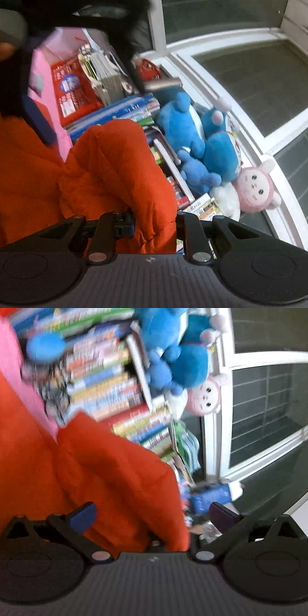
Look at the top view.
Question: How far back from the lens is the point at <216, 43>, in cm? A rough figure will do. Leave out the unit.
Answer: 86

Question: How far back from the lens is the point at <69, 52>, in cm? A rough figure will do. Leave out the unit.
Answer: 61

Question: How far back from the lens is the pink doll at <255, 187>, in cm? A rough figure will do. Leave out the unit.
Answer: 48

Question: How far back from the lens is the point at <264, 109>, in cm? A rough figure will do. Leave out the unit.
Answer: 69

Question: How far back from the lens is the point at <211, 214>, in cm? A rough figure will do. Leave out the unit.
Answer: 45

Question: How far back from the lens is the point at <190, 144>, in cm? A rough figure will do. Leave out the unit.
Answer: 50

